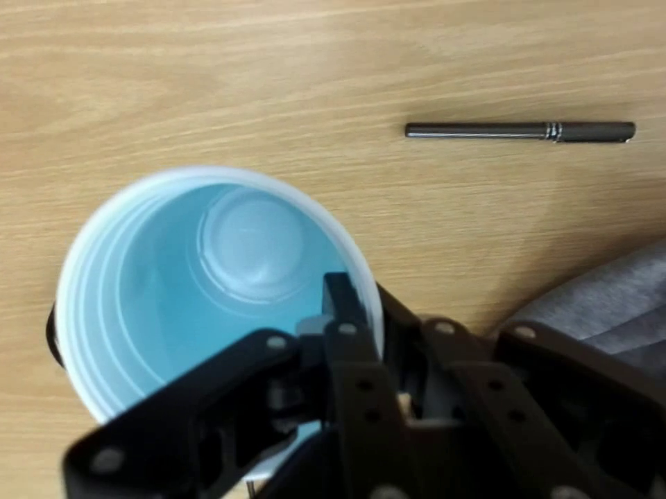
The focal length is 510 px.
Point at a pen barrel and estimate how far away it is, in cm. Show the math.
Position in the image: (474, 129)
Opposite edges: (404, 131), (549, 131)
Apparent size = 549 − 404 = 145 px
True size ≈ 8.8 cm
Distance from the camera = focal length × true size / apparent size = 510 × 8.8 / 145 = 31.0 cm
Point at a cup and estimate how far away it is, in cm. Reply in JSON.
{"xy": [214, 297], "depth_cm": 22.0}
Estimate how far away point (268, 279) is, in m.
0.225
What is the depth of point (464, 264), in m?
0.358
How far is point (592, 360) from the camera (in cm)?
11.3
